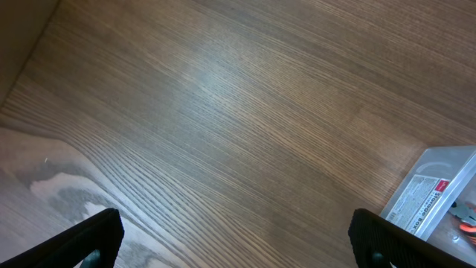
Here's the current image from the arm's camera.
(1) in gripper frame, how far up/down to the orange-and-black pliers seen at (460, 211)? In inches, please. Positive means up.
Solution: -5.6
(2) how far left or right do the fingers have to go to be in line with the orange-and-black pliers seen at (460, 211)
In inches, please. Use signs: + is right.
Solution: 10.8
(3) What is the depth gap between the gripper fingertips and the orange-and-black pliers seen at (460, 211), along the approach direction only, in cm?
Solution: 15.4
